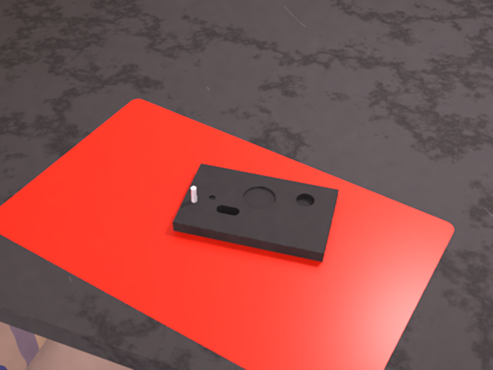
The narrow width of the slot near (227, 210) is 1.3 cm.
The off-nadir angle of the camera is 46 degrees.
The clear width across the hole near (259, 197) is 3.8 cm.
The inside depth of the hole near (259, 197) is 0.3 cm.
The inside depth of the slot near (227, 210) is 1.3 cm.
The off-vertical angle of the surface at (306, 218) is 90 degrees.
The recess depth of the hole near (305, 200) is 0.8 cm.
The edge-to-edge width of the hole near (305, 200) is 2.1 cm.
